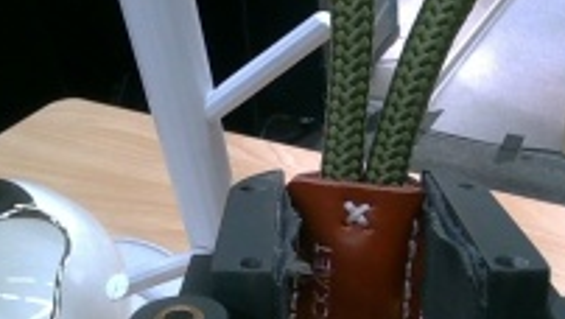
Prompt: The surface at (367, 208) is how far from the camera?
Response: 8.8 cm

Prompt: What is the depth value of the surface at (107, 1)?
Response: 128.5 cm

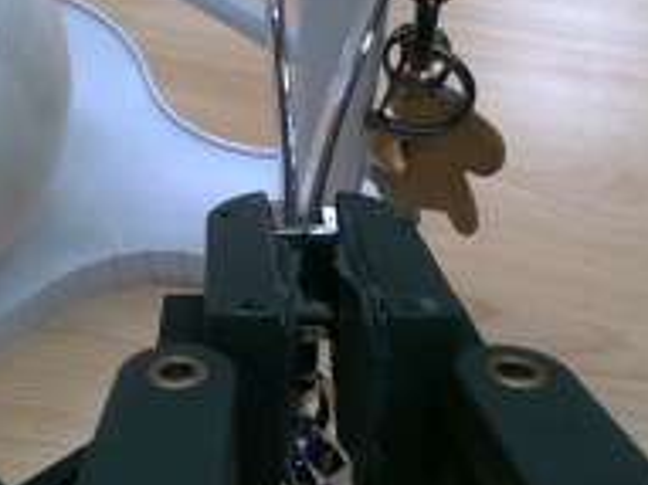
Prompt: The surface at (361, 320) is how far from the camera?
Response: 8.7 cm

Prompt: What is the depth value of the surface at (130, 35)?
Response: 28.4 cm

